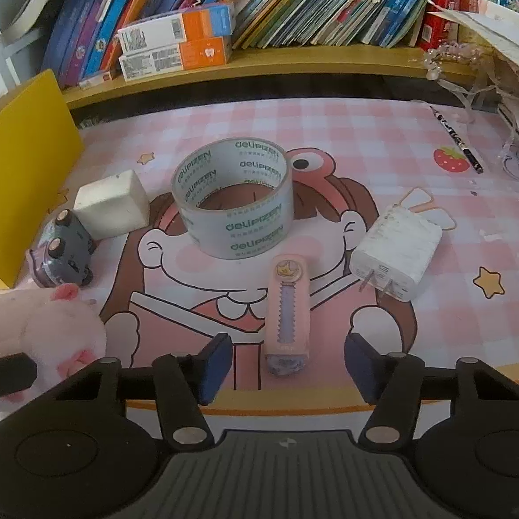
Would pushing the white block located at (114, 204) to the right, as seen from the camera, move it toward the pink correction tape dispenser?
yes

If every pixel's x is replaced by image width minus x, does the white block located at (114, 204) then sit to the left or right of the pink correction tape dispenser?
right

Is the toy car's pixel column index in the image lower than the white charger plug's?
yes

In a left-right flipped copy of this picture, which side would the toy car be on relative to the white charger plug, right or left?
right

